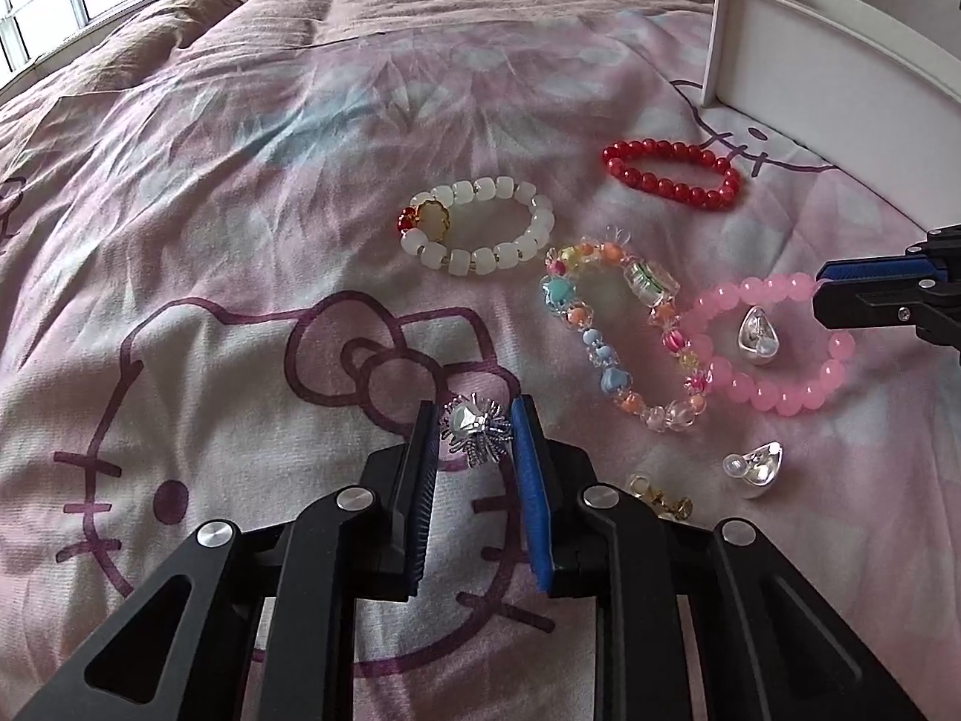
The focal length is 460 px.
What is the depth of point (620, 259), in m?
0.189
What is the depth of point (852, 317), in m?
0.128
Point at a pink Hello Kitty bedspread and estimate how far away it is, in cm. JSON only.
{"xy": [167, 311], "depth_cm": 14.8}
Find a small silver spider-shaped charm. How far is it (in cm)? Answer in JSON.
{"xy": [477, 428], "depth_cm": 12.6}
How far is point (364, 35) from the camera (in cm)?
35.8
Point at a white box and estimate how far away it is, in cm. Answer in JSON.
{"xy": [811, 62], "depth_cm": 19.8}
